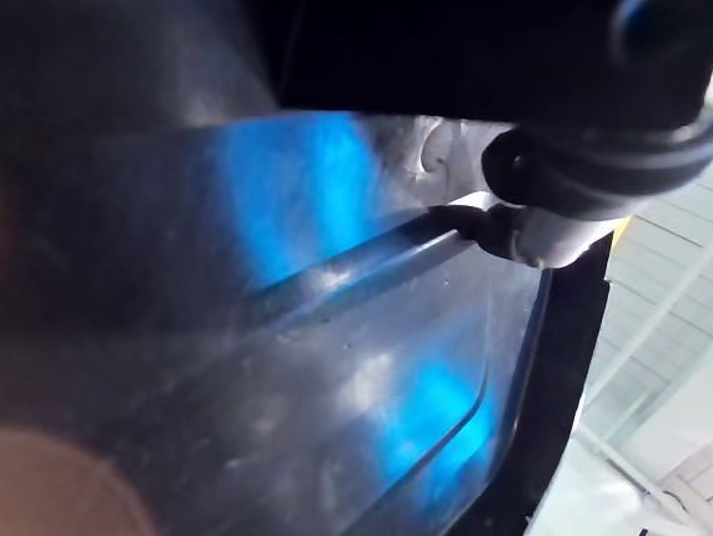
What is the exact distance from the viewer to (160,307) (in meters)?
0.080

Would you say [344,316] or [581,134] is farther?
[344,316]

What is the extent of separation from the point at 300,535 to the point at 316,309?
0.276ft

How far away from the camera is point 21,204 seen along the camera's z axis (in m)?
0.065

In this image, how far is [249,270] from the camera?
0.289 ft

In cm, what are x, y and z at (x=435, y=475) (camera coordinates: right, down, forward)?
(3.6, 9.5, 17.6)

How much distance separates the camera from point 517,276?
0.163 metres

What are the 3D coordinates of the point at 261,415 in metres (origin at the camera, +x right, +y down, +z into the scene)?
(-0.025, 0.040, 0.104)

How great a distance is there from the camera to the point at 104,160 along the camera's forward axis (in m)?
0.069

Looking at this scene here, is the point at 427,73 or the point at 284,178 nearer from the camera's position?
the point at 427,73

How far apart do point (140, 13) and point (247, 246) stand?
0.043m

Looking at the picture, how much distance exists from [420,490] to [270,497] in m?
0.084

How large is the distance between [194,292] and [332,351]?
44 millimetres

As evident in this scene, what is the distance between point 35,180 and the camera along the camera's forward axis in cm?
6.4

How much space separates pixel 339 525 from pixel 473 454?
85mm

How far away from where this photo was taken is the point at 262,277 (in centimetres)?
9.0

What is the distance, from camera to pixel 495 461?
0.213 metres

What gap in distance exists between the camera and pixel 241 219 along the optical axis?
3.29 inches

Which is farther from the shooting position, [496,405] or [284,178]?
[496,405]

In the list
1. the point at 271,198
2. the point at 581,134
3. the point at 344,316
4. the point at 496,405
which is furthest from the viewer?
the point at 496,405

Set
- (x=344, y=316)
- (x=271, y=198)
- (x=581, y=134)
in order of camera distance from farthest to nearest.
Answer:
(x=344, y=316) → (x=271, y=198) → (x=581, y=134)

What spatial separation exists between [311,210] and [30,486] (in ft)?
0.257

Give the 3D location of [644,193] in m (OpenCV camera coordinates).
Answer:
(0.050, -0.013, 0.066)
